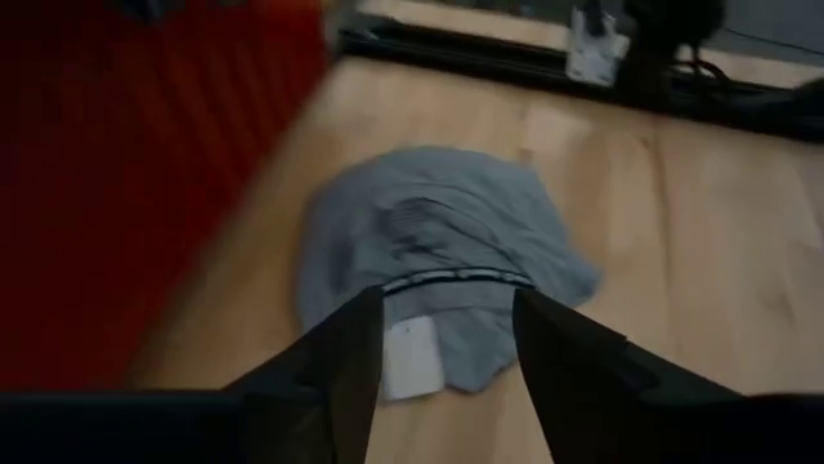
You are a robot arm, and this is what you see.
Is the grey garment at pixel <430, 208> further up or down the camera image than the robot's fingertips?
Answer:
up
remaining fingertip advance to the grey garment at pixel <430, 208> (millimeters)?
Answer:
about 198mm
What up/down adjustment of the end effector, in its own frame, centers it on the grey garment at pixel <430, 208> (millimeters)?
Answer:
down by 30mm
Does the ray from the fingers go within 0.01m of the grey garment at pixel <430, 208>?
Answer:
no
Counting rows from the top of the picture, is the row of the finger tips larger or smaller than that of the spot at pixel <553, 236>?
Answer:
larger
